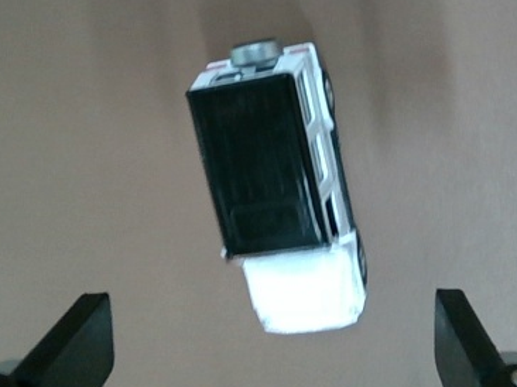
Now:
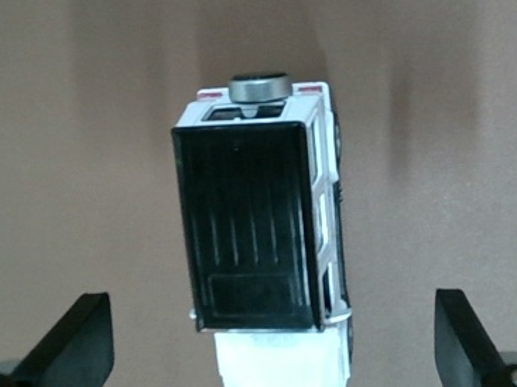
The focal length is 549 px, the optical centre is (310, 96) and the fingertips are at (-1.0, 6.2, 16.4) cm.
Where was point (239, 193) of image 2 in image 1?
[246, 137]
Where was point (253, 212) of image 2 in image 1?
[259, 152]
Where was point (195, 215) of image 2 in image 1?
[213, 160]
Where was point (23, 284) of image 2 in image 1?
[74, 246]
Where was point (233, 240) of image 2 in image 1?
[246, 178]
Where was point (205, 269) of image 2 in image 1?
[227, 205]
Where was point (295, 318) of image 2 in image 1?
[306, 238]
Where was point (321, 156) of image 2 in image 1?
[313, 103]
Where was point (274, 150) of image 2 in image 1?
[270, 99]
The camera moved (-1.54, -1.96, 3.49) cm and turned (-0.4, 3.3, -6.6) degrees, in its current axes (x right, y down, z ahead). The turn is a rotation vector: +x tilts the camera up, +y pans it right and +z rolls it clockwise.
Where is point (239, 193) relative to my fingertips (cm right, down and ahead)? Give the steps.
Same point in image 1: (246, 137)
Lens distortion: small
Without the rotation = (246, 137) rotated by (0.4, -3.3, 6.6) degrees = (210, 124)
Shift in y = 124 − 193 = -69 px
Pixels from centre = 124 − 96 = 28 px
Depth = (focal length × move down − pixels from centre × move ahead) ÷ shift = (549 × (-1.96) − 28 × 3.49) ÷ (-69) = (-1076.04 − 97.72) ÷ (-69) = -1173.76 ÷ (-69) = 17.0 cm
Right of the camera = (x − centre x) × depth ÷ focal length = (239 − 310) × 17.0 ÷ 549 = -2.2 cm
Down from the camera = (y − centre y) × depth ÷ focal length = (193 − 96) × 17.0 ÷ 549 = 3.0 cm
Offset = (right, down, depth) − fingertips = (-2.2, 3.0, 17.0) − (-1.0, 6.2, 16.4) = (-1.2, -3.2, 0.6) cm
Between the fingers? no
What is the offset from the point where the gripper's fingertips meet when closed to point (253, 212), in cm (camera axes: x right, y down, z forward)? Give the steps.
Same point in image 1: (259, 152)
Lens distortion: small
Without the rotation = (259, 152) rotated by (0.4, -3.3, 6.6) degrees = (221, 140)
Shift in y = 140 − 212 = -72 px
Pixels from centre = 140 − 96 = 44 px
Depth = (focal length × move down − pixels from centre × move ahead) ÷ shift = (549 × (-1.96) − 44 × 3.49) ÷ (-72) = (-1076.04 − 153.56) ÷ (-72) = -1229.6 ÷ (-72) = 17.1 cm
Right of the camera = (x − centre x) × depth ÷ focal length = (253 − 310) × 17.1 ÷ 549 = -1.8 cm
Down from the camera = (y − centre y) × depth ÷ focal length = (212 − 96) × 17.1 ÷ 549 = 3.6 cm
Offset = (right, down, depth) − fingertips = (-1.8, 3.6, 17.1) − (-1.0, 6.2, 16.4) = (-0.8, -2.6, 0.7) cm
Between the fingers? no
